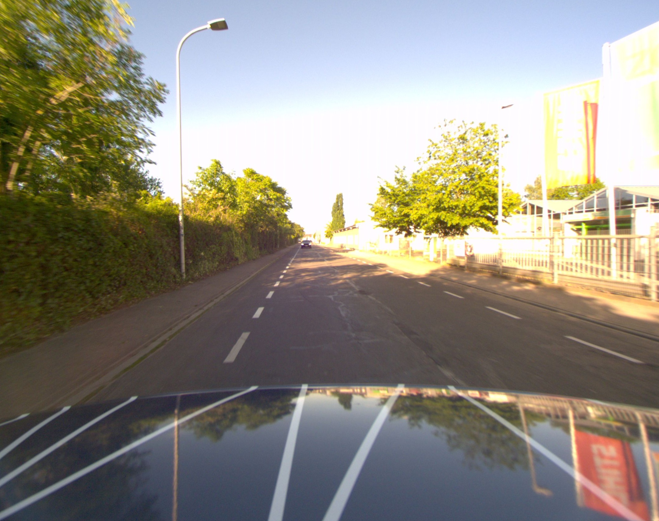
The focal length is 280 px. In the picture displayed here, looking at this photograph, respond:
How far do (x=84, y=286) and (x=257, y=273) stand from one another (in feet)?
29.8

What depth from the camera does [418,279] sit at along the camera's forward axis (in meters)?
10.7

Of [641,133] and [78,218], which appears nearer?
[78,218]

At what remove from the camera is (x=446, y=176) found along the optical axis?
14692mm

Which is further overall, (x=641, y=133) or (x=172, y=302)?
(x=641, y=133)

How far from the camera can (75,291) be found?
508 cm

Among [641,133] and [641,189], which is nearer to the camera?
[641,133]

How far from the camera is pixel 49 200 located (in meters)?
4.39

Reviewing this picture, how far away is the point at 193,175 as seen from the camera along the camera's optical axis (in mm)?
11869

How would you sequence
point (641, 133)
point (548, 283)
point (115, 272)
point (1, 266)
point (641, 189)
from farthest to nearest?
point (641, 189) > point (548, 283) > point (641, 133) > point (115, 272) > point (1, 266)

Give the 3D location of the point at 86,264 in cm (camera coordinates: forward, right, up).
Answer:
(524, -483, -8)

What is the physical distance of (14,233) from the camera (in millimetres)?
3688

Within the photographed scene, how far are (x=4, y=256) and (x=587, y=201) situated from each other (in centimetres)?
3495

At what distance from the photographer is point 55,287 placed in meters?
4.56

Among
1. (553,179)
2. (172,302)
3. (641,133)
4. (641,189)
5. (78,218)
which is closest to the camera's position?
(78,218)

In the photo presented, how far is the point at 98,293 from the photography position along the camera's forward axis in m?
5.55

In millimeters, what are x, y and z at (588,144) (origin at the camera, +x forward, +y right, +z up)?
(9937, 8450, 3855)

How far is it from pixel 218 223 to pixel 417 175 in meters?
14.0

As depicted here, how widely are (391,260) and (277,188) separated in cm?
1422

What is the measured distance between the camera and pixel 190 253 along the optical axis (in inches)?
399

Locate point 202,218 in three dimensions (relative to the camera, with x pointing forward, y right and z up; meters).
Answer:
(12.12, -5.70, 1.88)

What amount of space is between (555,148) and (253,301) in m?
11.5

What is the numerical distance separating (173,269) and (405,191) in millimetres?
16752
